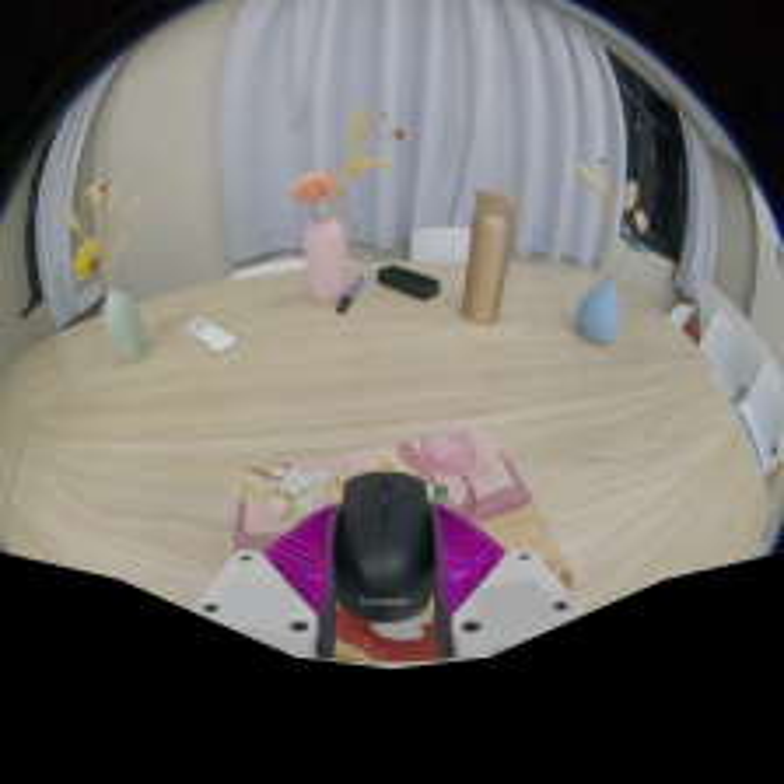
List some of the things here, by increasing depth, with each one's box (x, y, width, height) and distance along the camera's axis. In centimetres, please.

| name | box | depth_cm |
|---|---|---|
| floral mouse pad | [234, 430, 344, 235] | 26.7 |
| orange flower | [290, 172, 42, 31] | 35.2 |
| brown bottle | [462, 192, 56, 134] | 35.8 |
| blue vase | [578, 276, 42, 67] | 41.5 |
| white remote control | [186, 318, 48, 36] | 42.5 |
| pink vase | [304, 220, 42, 84] | 42.9 |
| white chair | [410, 228, 62, 34] | 98.6 |

